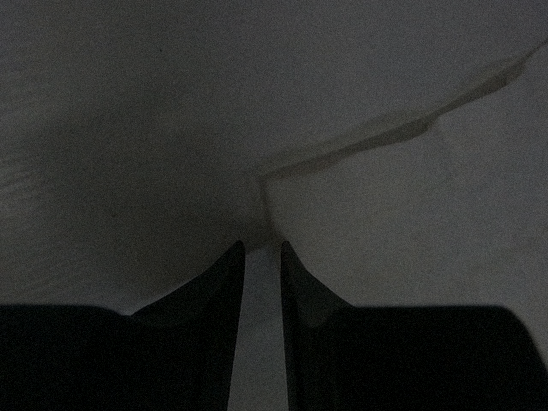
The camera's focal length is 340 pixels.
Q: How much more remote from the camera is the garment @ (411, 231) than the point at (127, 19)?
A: The garment @ (411, 231) is farther by 8.7cm.
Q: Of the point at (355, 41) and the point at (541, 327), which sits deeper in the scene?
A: The point at (541, 327) is farther.
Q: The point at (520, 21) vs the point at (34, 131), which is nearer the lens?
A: The point at (34, 131) is the nearer one.
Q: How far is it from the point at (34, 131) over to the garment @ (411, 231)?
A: About 18.8cm.
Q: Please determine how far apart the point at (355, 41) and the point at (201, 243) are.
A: Estimated: 11.2cm.
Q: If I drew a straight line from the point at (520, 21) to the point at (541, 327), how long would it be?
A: About 25.2cm.
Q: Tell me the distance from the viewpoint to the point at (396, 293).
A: Close to 21.1cm.
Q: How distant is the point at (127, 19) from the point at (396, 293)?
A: Somewhere around 19.9cm.
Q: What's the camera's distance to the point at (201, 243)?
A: It's 14.5cm away.
